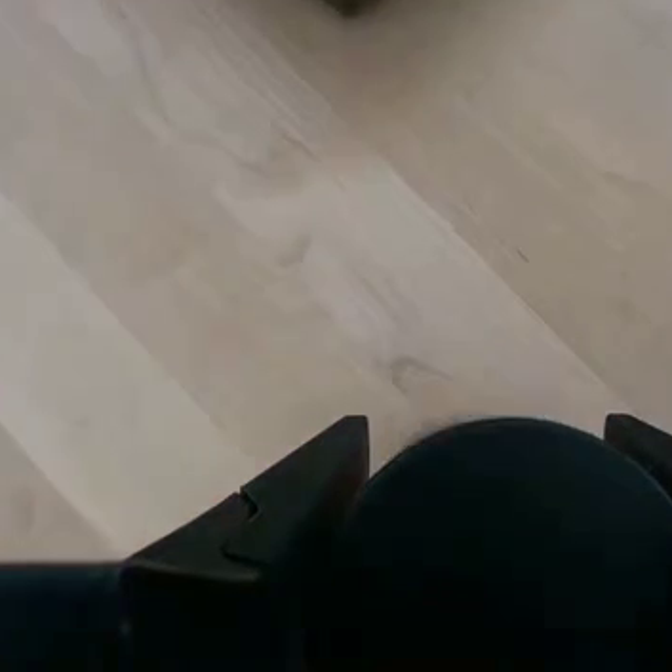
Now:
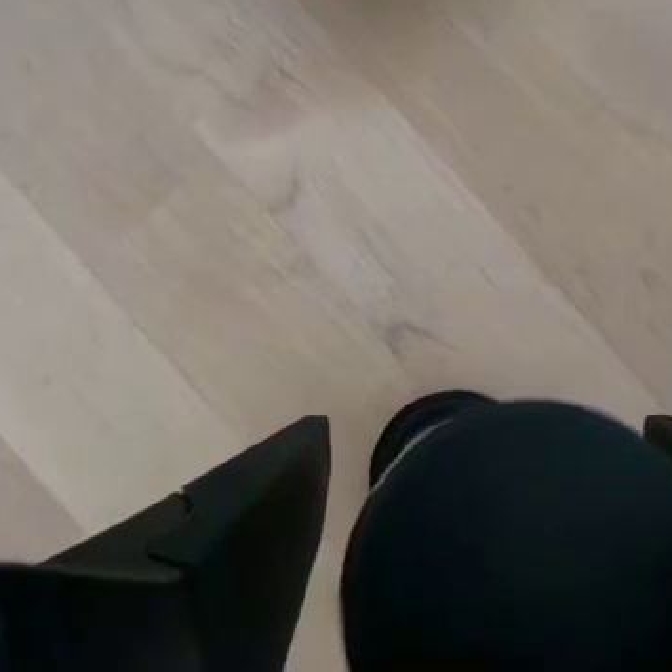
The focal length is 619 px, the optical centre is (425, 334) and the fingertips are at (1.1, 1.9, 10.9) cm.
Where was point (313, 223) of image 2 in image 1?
[320, 273]
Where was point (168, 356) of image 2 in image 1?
[190, 394]
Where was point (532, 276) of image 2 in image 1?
[522, 314]
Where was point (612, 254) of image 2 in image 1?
[594, 291]
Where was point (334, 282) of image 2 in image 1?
[340, 325]
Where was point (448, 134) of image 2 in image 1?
[442, 191]
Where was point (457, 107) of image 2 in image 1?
[450, 167]
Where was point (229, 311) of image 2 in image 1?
[245, 352]
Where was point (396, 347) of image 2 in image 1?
[399, 380]
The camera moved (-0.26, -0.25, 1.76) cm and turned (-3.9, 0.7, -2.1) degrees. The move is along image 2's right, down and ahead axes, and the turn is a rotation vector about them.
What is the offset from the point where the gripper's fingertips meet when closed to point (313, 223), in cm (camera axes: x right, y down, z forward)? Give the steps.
In image 1: (320, 273)
Lens distortion: small
Corrected for the turn = (320, 273) rotated by (3.9, -0.7, 2.1) degrees = (314, 226)
Disparity in y = 226 − 223 = 3 px, too small to triangulate
Estimated depth ≈ 17.3 cm
Right of the camera = (x − centre x) × depth / focal length = (313 − 425) × 17.3 / 619 = -3.1 cm
Down from the camera = (y − centre y) × depth / focal length = (223 − 334) × 17.3 / 619 = -3.1 cm
Offset = (right, down, depth) − fingertips = (-3.1, -3.1, 17.3) − (1.1, 1.9, 10.9) = (-4.2, -5.0, 6.4) cm
Between the fingers? no
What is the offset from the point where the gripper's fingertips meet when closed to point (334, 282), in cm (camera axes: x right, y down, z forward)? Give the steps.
In image 1: (340, 325)
Lens distortion: small
Corrected for the turn = (340, 325) rotated by (3.9, -0.7, 2.1) degrees = (333, 279)
Disparity in y = 279 − 282 = -3 px, too small to triangulate
Estimated depth ≈ 17.2 cm
Right of the camera = (x − centre x) × depth / focal length = (334 − 425) × 17.2 / 619 = -2.5 cm
Down from the camera = (y − centre y) × depth / focal length = (282 − 334) × 17.2 / 619 = -1.4 cm
Offset = (right, down, depth) − fingertips = (-2.5, -1.4, 17.2) − (1.1, 1.9, 10.9) = (-3.6, -3.3, 6.3) cm
Between the fingers? no
